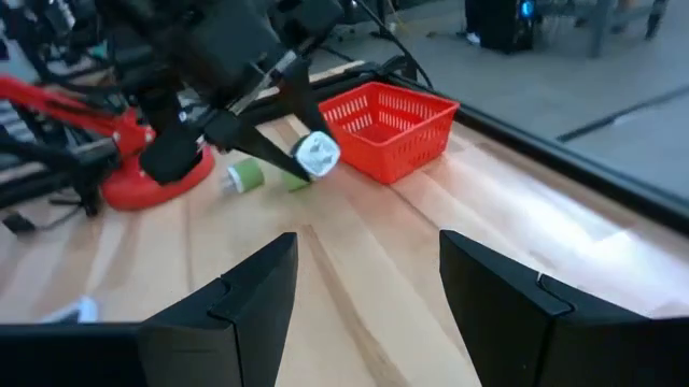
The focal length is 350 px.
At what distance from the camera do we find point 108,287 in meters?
0.323

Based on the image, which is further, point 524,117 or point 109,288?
point 524,117

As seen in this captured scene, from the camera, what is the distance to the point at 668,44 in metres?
2.569

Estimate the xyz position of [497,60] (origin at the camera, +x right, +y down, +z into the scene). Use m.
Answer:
(1.337, -1.117, 3.000)

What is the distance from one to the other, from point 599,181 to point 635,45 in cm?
333.5

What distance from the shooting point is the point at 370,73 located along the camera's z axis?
0.619 metres

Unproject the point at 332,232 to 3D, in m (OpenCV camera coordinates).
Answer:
(-0.009, 0.039, 0.326)

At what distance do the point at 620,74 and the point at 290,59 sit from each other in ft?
9.555

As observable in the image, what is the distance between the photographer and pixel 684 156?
1.567 meters

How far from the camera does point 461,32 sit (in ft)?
12.665

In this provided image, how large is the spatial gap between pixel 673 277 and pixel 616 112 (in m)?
2.269

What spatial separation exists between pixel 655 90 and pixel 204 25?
275.5 cm

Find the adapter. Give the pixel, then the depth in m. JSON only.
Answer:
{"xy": [318, 154], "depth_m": 0.268}

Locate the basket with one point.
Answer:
(389,128)

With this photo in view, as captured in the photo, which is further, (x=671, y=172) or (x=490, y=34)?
(x=490, y=34)

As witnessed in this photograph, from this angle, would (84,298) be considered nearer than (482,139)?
Yes

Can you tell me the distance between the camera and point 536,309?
0.062 metres

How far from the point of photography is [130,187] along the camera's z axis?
0.429 metres

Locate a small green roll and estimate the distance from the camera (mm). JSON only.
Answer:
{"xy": [244, 175], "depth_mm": 402}

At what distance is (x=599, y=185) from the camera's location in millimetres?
295
